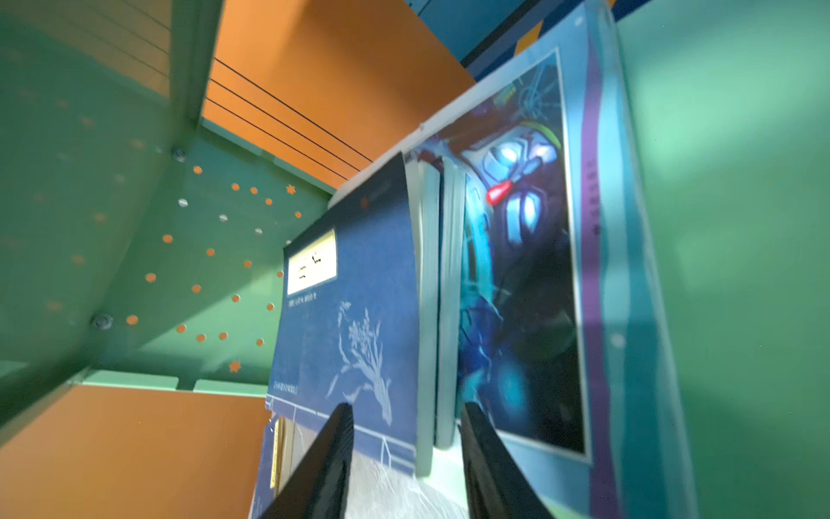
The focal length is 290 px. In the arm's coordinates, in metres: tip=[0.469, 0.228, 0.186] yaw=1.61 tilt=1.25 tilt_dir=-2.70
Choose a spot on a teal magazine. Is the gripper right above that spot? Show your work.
Teal magazine: pixel (525, 269)
Going straight down, the gripper lands at: (476, 424)
Offset right in the picture ≈ 0.036 m
Offset up in the picture ≈ 0.049 m
Picture right, in the arm's axes = (cos(yaw), sin(yaw)) = (cos(1.61), sin(1.61)) = (-0.039, 0.999)
Picture up, in the arm's axes = (-sin(yaw), cos(yaw)) = (-0.999, -0.039)
Move = offset right × picture right + offset up × picture up = 0.036 × (-0.039, 0.999) + 0.049 × (-0.999, -0.039) = (-0.050, 0.034) m
New position = tip + move = (0.469, 0.228) + (-0.050, 0.034) = (0.419, 0.262) m
Length of the move = √((-0.050)² + 0.034²) = 0.060 m
Lined up (within 0.02 m)? 0.060 ≥ 0.02, so no
